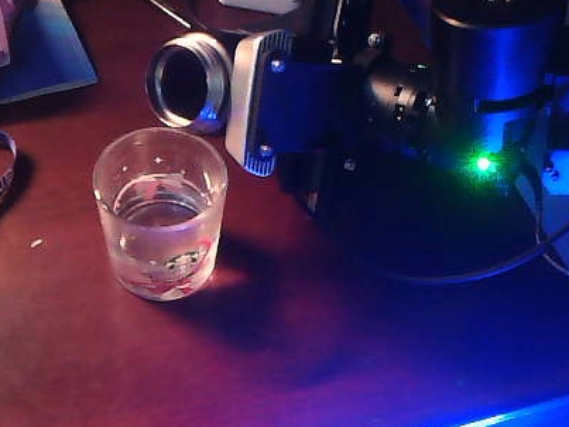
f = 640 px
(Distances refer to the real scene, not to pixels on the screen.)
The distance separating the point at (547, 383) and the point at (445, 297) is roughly 85 mm.
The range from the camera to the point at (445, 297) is 463 mm.
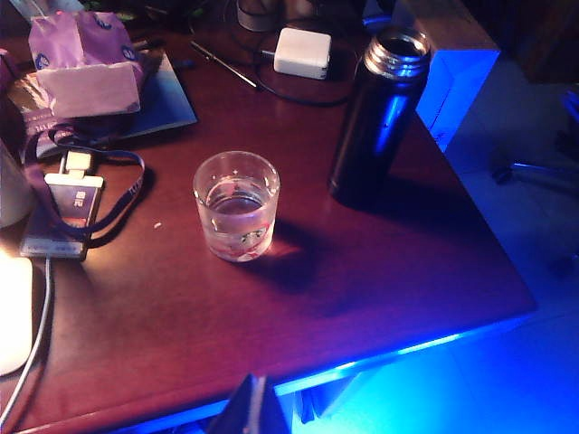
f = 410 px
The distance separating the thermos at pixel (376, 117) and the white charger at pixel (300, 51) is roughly 275 mm.
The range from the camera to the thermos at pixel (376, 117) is 378 mm.
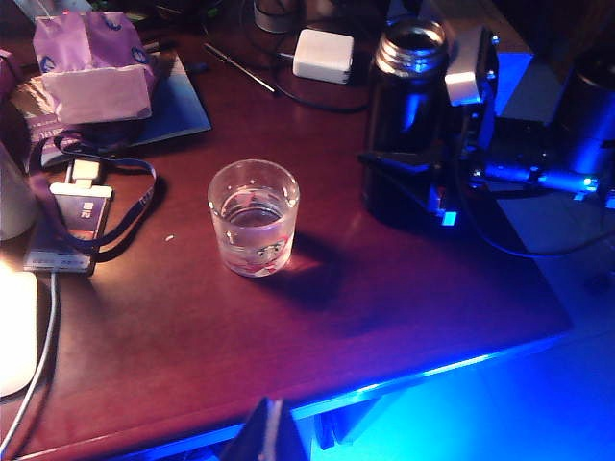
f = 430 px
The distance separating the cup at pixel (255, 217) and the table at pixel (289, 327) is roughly 113 mm.
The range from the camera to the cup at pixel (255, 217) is 431 mm.
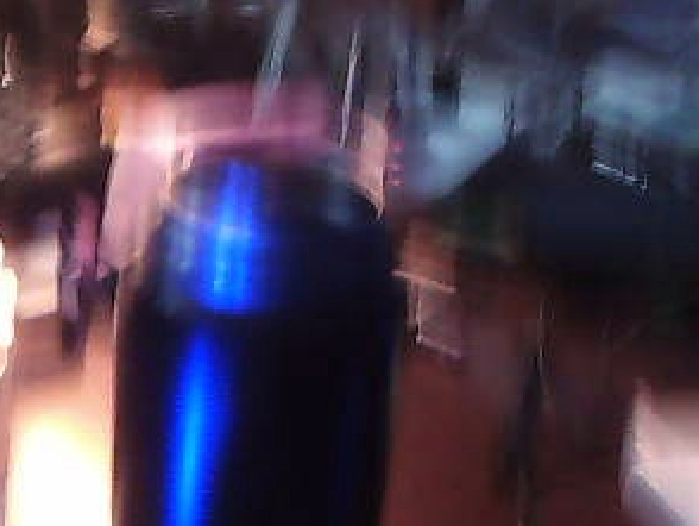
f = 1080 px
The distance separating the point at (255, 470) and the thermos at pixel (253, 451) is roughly 4 mm.
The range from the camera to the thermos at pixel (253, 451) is 213 mm.
